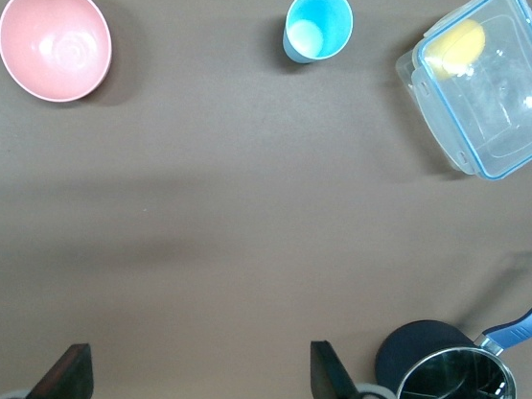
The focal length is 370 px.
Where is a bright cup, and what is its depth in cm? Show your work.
Pixel: (319, 15)
Edges: (285, 25), (352, 25)
Span in the image = 352 - 285 = 67 px
Physical span: about 8.3 cm
Distance = focal length * physical span / span in the image = 370 * 8.3 / 67 = 45.8 cm
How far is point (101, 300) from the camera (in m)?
0.57
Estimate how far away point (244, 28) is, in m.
0.49
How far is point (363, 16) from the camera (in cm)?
49.4
